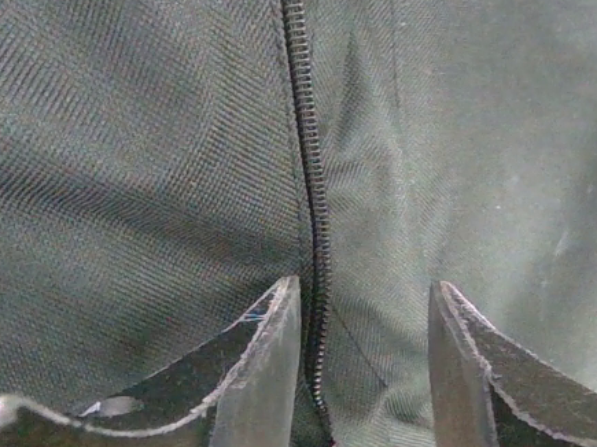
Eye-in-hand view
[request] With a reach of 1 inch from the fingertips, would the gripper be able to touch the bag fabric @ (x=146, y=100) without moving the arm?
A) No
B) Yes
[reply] A
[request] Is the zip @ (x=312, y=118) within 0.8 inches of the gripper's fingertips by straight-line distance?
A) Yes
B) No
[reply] B
